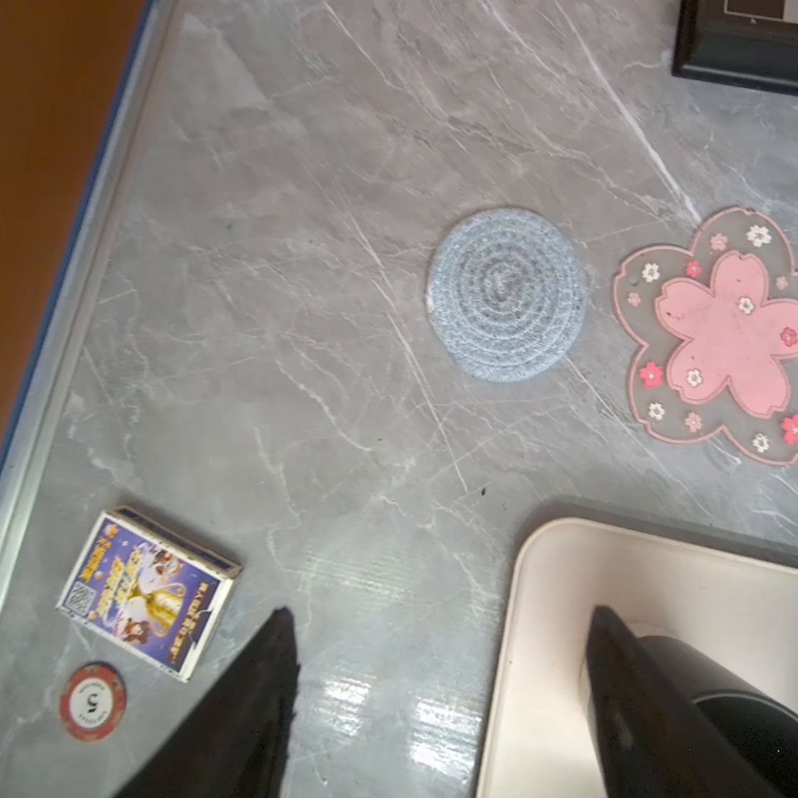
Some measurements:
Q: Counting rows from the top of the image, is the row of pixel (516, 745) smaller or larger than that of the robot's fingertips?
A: Larger
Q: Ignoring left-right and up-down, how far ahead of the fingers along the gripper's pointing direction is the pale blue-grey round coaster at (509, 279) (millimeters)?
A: 240
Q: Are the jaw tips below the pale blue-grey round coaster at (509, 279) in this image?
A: Yep
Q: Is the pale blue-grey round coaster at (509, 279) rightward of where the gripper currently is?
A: Yep
